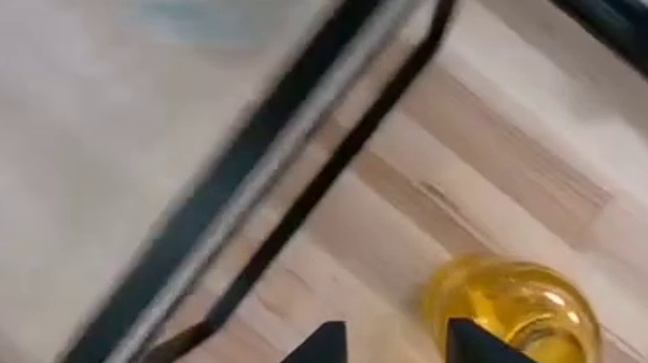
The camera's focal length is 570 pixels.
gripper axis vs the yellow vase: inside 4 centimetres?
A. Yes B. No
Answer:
B
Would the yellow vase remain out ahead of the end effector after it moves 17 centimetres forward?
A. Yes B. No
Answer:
B
